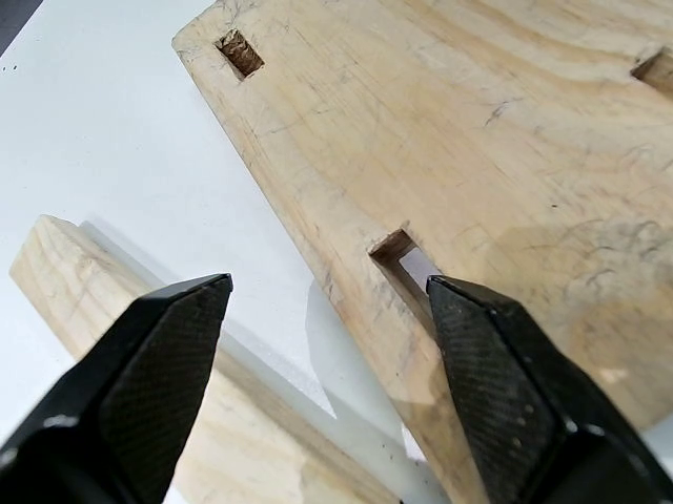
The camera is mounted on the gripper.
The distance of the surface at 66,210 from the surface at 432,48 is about 22.5 cm.
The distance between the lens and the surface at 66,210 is 20.0 cm.
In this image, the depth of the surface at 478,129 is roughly 11.0 cm.
